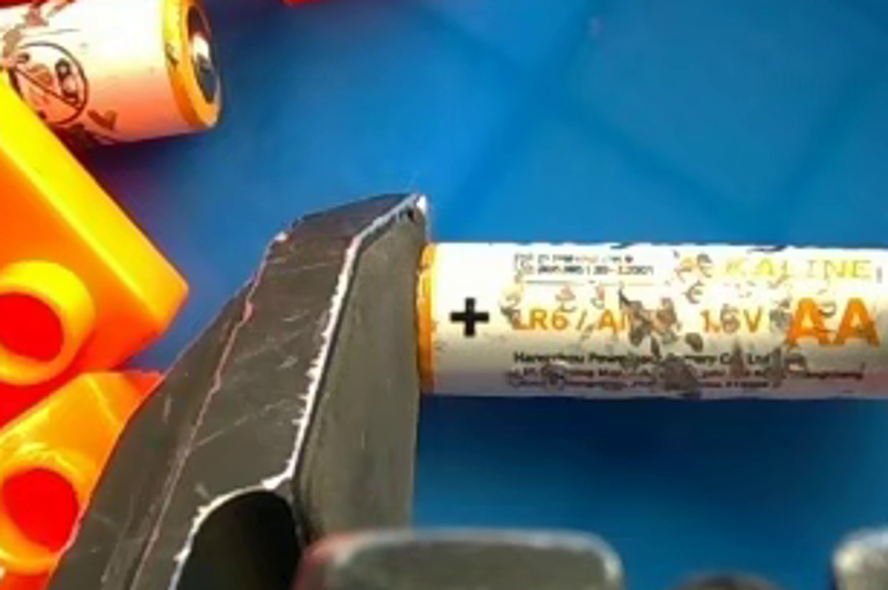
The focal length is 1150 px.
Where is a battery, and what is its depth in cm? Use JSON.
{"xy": [686, 322], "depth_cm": 10.4}
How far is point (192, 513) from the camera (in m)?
0.063
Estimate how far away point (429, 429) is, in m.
0.111
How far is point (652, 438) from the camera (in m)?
0.112
